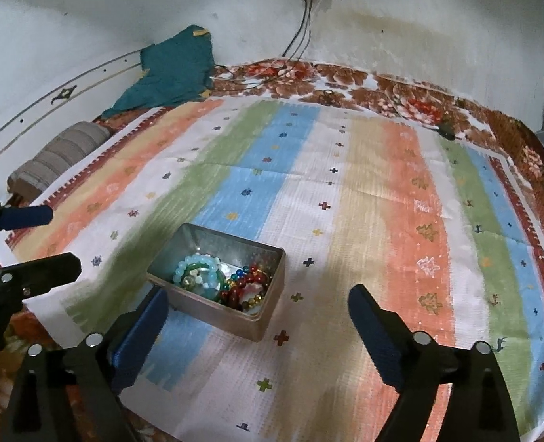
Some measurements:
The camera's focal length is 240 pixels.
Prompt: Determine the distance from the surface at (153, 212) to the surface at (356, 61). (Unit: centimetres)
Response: 97.1 centimetres

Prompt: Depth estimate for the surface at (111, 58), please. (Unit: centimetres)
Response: 81.2 centimetres

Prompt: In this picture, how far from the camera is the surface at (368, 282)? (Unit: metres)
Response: 0.303 metres

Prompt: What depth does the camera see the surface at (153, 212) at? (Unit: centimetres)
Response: 40.6 centimetres

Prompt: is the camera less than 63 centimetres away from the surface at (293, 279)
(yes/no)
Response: yes

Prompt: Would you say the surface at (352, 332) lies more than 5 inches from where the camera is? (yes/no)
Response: yes

